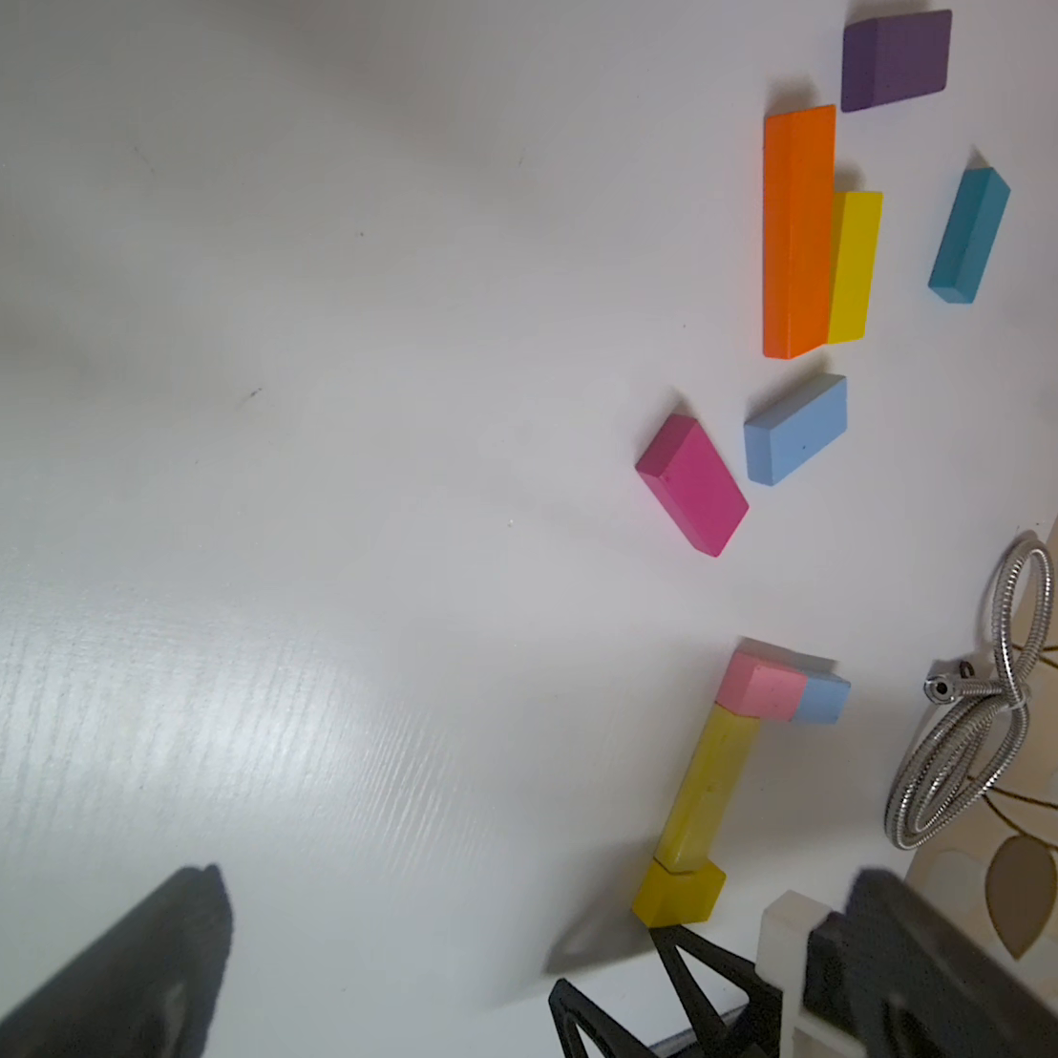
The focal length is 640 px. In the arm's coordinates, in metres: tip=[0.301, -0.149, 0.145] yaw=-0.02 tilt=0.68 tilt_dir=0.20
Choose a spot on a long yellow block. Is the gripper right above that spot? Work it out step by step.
Long yellow block: at (704, 789)
Spot straight below the gripper: (269, 602)
Error right in the picture: about 0.201 m
Error up in the picture: about -0.153 m
Picture right, in the arm's axes = (cos(yaw), sin(yaw)) = (cos(-0.02), sin(-0.02)) = (1.000, -0.020)
Picture up, in the arm's axes = (-sin(yaw), cos(yaw)) = (0.020, 1.000)
Move = error right * picture right + error up * picture up = 0.201 * (1.000, -0.020) + (-0.153) * (0.020, 1.000) = (0.198, -0.157) m
New position = tip + move = (0.301, -0.149) + (0.198, -0.157) = (0.499, -0.306) m
Length of the move = sqrt(0.198^2 + (-0.157)^2) = 0.253 m
Lined up (within 0.02 m)? 0.253 >= 0.02, so no
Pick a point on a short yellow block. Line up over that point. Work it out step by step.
Short yellow block: at (678, 892)
Spot straight below the gripper: (269, 602)
Error right in the picture: about 0.187 m
Error up in the picture: about -0.211 m
Picture right, in the arm's axes = (cos(yaw), sin(yaw)) = (cos(-0.02), sin(-0.02)) = (1.000, -0.020)
Picture up, in the arm's axes = (-sin(yaw), cos(yaw)) = (0.020, 1.000)
Move = error right * picture right + error up * picture up = 0.187 * (1.000, -0.020) + (-0.211) * (0.020, 1.000) = (0.183, -0.215) m
New position = tip + move = (0.301, -0.149) + (0.183, -0.215) = (0.484, -0.364) m
Length of the move = sqrt(0.183^2 + (-0.215)^2) = 0.282 m
Lined up before the move (within 0.02 m)? 0.282 >= 0.02, so no
